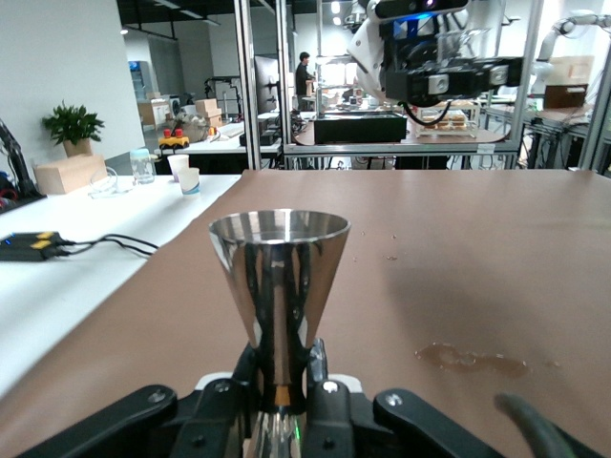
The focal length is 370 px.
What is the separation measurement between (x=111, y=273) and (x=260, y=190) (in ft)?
1.830

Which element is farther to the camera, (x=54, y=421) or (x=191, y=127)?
(x=191, y=127)

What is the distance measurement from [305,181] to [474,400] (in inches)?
37.10

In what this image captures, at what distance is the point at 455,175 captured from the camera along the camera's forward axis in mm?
1256

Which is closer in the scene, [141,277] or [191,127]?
[141,277]

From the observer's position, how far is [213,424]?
0.304 feet

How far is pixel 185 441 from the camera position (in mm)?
86

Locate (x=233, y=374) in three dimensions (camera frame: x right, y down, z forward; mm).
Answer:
(-27, 51, 132)

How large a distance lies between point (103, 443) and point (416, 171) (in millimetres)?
1332

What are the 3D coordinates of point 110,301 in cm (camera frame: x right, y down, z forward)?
(-31.4, 10.9, 58.3)

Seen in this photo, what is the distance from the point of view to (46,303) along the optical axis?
0.595 metres

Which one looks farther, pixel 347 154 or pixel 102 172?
pixel 347 154

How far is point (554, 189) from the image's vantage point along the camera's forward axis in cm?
105.9

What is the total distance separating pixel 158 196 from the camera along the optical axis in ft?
3.815

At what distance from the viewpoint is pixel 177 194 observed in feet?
3.868

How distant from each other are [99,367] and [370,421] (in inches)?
17.49

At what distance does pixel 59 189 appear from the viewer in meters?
1.230

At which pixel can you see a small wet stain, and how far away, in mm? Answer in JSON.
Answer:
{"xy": [468, 359], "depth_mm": 438}
